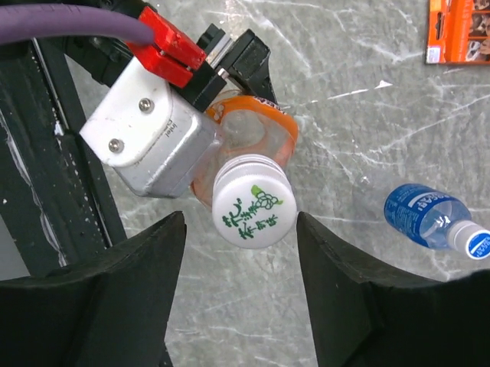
Operator: If I poke the blue-labelled bottle seen at (425, 216) on its right side, will it slide toward the centre of the photo?
Robot: Yes
Operator: Which way should a virtual pan shift the view, left or right, so that the blue-labelled bottle seen at (425, 216) drifts toward the edge?
Robot: Left
Operator: Under the rule 'ignore the blue cap seen at (478, 243) unless it is the farther of it and the orange-labelled bottle seen at (256, 137) from the lens', is the blue cap seen at (478, 243) ignored?
Robot: No
Operator: With y growing downward, would a filter keeping objects whose y is greater than the y of the orange-labelled bottle seen at (256, 137) keep the blue cap seen at (478, 243)?
Robot: Yes
Operator: Which of the blue-labelled bottle seen at (425, 216) or the orange-labelled bottle seen at (256, 137) would a wiper moving upward from the image's bottom border reach sooner?
Robot: The blue-labelled bottle
Operator: Placing cropped thumbnails of the orange-labelled bottle seen at (256, 137) and the blue cap seen at (478, 243) side by side in their original left-to-right order, which would be at the left end, the blue cap seen at (478, 243) or the orange-labelled bottle seen at (256, 137)?
Robot: The orange-labelled bottle
